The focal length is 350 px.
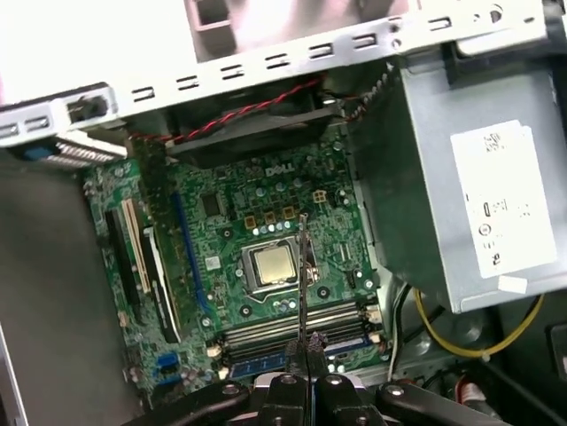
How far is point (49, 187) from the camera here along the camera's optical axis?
281mm

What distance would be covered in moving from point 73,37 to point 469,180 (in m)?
0.367

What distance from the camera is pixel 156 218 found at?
26.3 centimetres

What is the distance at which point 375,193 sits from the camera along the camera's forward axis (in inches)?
11.48

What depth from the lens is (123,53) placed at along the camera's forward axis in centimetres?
33.3

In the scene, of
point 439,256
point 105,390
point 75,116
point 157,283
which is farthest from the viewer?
point 105,390

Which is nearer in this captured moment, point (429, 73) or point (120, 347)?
point (429, 73)

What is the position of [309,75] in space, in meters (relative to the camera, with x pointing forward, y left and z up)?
(0.176, -0.014, 0.071)

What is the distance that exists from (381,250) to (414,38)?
0.615ft

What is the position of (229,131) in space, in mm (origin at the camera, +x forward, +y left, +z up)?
(183, 27, 45)

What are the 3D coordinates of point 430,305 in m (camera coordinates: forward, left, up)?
(0.344, -0.145, -0.086)

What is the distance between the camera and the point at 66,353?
253 mm

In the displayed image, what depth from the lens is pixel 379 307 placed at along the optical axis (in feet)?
1.084

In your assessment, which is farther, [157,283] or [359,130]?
[359,130]

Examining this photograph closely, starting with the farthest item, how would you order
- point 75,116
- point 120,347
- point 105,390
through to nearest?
point 120,347 → point 105,390 → point 75,116

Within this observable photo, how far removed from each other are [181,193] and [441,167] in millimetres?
229

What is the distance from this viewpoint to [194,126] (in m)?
0.184

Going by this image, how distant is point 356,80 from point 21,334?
25.7 centimetres

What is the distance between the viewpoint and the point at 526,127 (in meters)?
0.185

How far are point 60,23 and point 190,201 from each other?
0.212 m

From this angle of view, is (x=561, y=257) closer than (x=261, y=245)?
Yes

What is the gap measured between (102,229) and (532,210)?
0.335m

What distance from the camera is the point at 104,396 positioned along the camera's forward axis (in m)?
0.286
